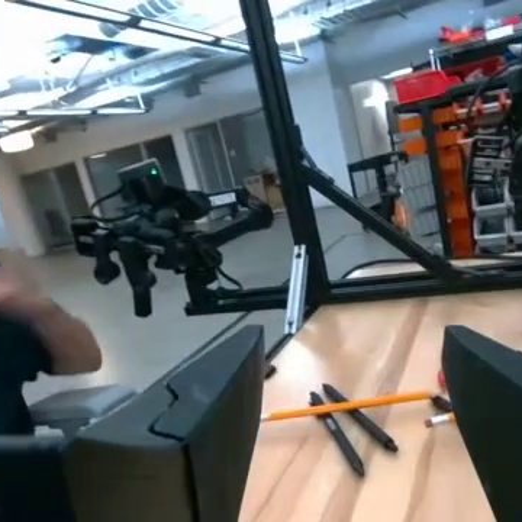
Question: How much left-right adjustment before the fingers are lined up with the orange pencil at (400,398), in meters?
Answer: 0.08 meters to the right

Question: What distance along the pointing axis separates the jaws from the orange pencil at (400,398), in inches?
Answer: 11 inches

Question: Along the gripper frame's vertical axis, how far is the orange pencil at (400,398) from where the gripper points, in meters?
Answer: 0.22 meters down

